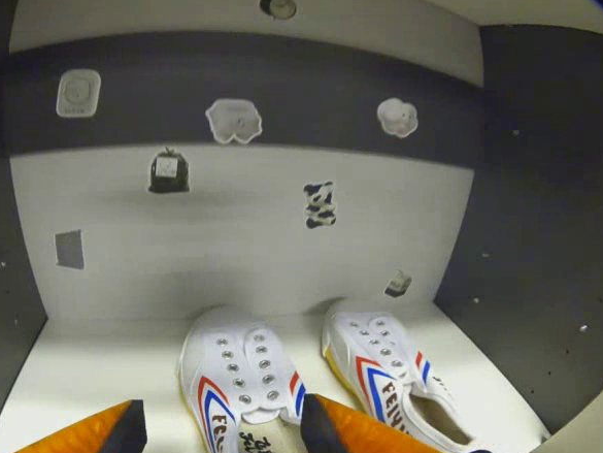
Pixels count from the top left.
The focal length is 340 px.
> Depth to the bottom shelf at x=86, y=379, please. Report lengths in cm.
21.1 centimetres from the camera.
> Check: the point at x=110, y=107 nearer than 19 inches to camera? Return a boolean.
True
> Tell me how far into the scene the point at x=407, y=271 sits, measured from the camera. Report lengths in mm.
404 millimetres, roughly.
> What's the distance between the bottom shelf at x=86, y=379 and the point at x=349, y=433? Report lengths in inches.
The distance is about 9.4 inches.
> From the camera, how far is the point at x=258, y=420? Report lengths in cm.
Roughly 17.6 centimetres.
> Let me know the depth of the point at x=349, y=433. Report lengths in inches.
4.2 inches, roughly.
